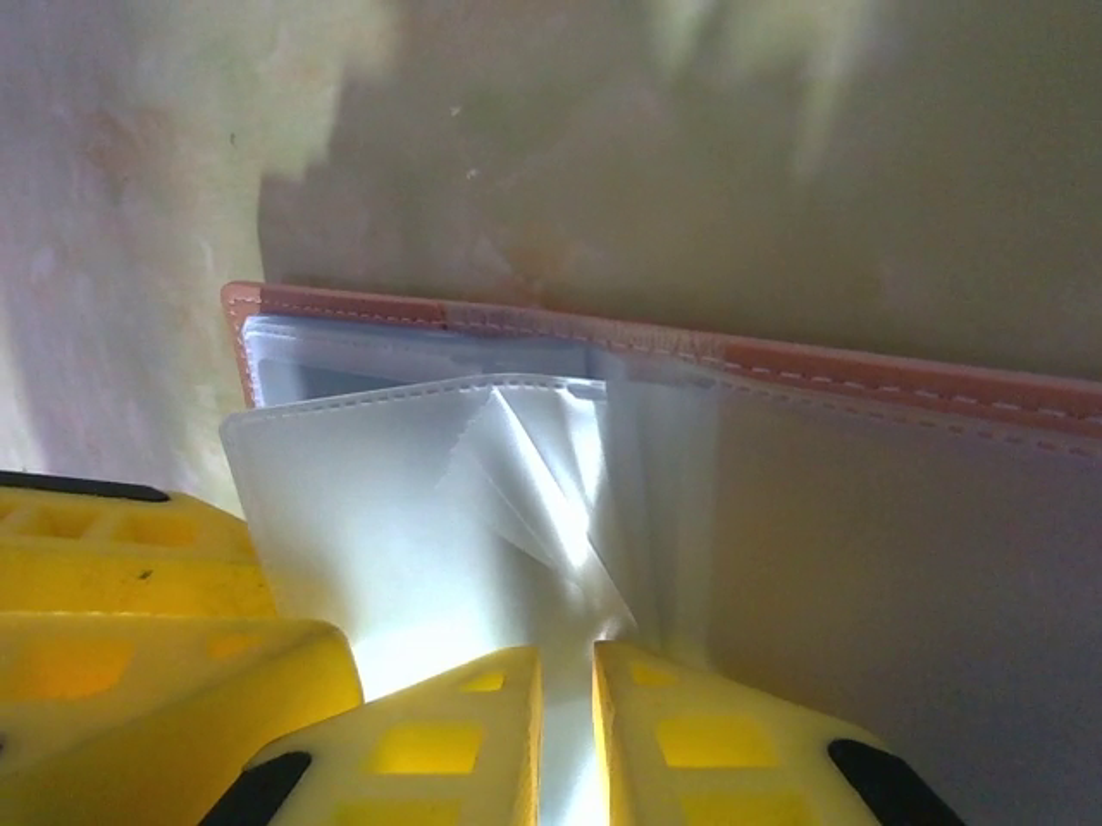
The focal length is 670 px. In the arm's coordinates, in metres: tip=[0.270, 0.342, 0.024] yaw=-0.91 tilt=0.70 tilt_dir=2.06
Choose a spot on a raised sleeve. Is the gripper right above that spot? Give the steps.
Raised sleeve: at (431, 482)
Going straight down, the gripper lands at: (586, 661)
Gap right in the picture ≈ -0.022 m
Gap up in the picture ≈ 0.024 m
Picture right, in the arm's axes = (cos(yaw), sin(yaw)) = (cos(-0.91), sin(-0.91)) = (0.614, -0.790)
Picture up, in the arm's axes = (-sin(yaw), cos(yaw)) = (0.790, 0.614)
Move = gap right * picture right + gap up * picture up = -0.022 * (0.614, -0.790) + 0.024 * (0.790, 0.614) = (0.005, 0.032) m
Target = tip + move = (0.270, 0.342) + (0.005, 0.032) = (0.275, 0.374) m
Length of the move = sqrt(0.005^2 + 0.032^2) = 0.032 m
Lined up (within 0.02 m)? 0.032 >= 0.02, so no
